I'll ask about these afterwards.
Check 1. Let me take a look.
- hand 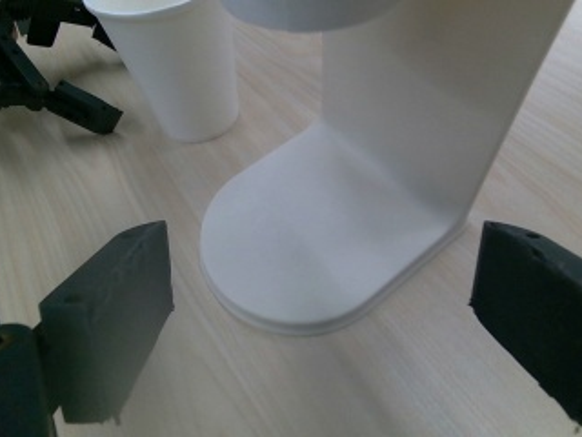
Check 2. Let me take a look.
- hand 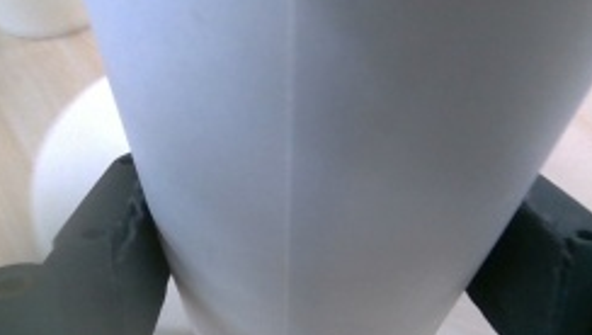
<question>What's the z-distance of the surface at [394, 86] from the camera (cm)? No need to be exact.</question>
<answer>4 cm</answer>
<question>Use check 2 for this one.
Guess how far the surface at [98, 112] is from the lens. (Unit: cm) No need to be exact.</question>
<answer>17 cm</answer>
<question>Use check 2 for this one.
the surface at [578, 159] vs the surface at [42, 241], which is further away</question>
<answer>The surface at [578, 159]</answer>
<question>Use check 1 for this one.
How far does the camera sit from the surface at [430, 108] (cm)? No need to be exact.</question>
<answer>17 cm</answer>
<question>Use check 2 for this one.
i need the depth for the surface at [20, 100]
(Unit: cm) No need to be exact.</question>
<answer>19 cm</answer>
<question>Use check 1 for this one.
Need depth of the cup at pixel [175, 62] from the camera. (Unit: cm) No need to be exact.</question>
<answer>21 cm</answer>
